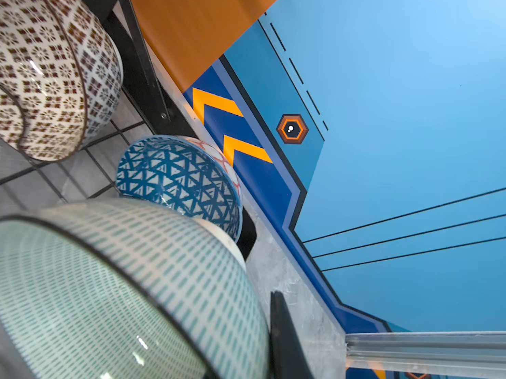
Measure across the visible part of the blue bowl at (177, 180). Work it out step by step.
Real size ~ 9.7 cm
Edges: (124, 152), (241, 201)
Size in the image = sqrt((241 - 124)**2 + (201 - 152)**2) = 127 px
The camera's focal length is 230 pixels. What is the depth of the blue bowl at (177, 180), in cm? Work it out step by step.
Depth = focal length * real size / size in the image = 230 * 9.7 / 127 = 17.6 cm
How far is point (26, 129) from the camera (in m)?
0.134
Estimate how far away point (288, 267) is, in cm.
39.5
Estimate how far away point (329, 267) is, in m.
0.437
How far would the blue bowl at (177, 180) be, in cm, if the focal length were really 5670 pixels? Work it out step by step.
Depth = focal length * real size / size in the image = 5670 * 9.7 / 127 = 433.1 cm
